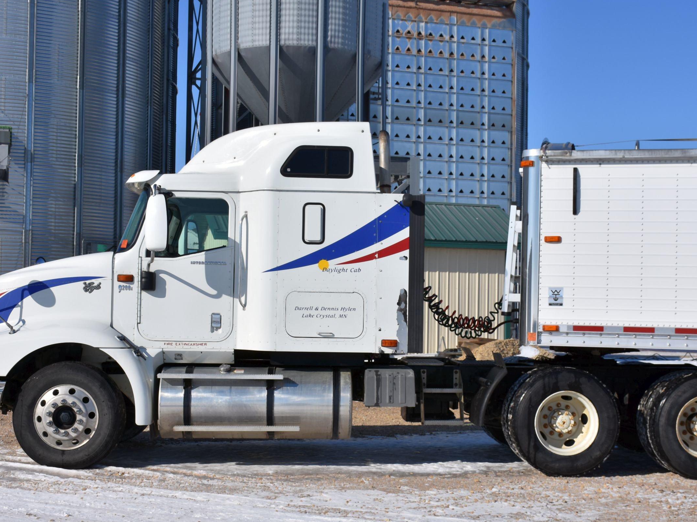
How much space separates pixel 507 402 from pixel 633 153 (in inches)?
117

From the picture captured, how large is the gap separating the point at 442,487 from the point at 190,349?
306 cm

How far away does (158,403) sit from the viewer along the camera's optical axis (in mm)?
8009

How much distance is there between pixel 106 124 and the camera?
2104cm

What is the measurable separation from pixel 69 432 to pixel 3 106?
14717mm

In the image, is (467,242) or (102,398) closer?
(102,398)

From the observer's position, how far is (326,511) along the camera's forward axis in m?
6.33

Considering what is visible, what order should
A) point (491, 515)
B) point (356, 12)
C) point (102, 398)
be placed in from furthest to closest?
1. point (356, 12)
2. point (102, 398)
3. point (491, 515)

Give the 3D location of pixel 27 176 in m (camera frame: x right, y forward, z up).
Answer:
(-8.45, 19.99, 2.22)

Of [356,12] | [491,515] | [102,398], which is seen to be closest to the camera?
[491,515]

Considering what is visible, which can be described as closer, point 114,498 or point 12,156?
point 114,498

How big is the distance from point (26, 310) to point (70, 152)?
44.1 feet

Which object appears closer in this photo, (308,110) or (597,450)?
(597,450)

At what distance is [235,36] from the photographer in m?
16.8

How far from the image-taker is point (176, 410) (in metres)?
7.93

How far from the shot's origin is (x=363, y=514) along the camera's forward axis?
628 centimetres

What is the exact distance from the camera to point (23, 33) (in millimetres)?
19862

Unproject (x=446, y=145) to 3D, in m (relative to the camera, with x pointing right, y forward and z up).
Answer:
(3.57, 27.64, 4.21)

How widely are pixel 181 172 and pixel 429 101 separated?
20240 millimetres

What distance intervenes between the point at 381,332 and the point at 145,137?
16159 mm

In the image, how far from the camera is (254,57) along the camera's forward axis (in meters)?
17.0

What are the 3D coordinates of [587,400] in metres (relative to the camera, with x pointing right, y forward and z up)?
(2.52, 7.98, -1.47)

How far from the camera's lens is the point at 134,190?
29.0 ft
